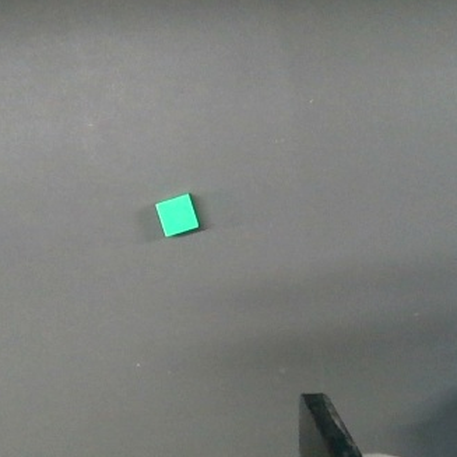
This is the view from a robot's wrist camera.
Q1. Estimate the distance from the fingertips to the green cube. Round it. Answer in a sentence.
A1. I'd put it at 39 cm.

